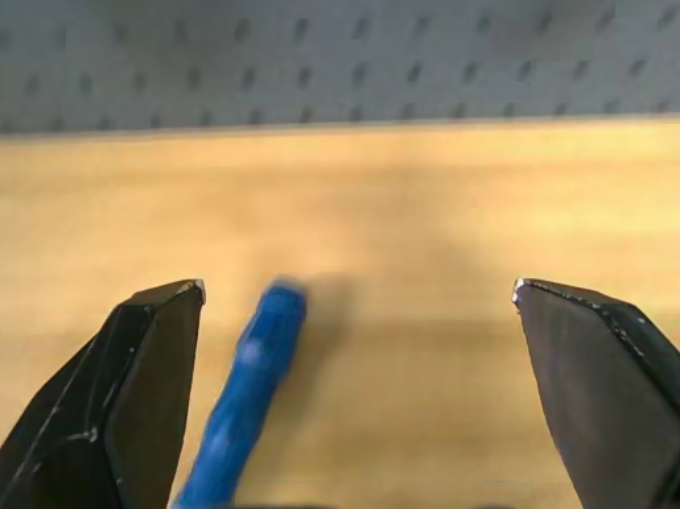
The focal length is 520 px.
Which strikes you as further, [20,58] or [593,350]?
[20,58]

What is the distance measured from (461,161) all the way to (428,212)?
3.6 centimetres

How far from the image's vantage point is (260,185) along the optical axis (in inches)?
9.86

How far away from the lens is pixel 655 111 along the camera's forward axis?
25.5cm

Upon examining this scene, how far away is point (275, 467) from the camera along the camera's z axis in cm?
18.4

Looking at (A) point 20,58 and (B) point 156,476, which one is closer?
(B) point 156,476

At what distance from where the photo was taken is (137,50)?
0.720 feet

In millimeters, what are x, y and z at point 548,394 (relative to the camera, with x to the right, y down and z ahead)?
(38, 26, 96)

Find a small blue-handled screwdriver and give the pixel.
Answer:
(243, 397)

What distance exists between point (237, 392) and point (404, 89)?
153mm

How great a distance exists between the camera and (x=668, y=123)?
262mm

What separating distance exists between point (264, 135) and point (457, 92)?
96mm

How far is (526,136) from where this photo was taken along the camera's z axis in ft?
0.862

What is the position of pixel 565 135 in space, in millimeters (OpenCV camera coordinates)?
(112, -60, 263)

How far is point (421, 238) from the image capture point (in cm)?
23.3

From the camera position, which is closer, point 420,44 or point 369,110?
point 420,44

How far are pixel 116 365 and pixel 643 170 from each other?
260 millimetres

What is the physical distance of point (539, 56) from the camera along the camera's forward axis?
0.743 ft
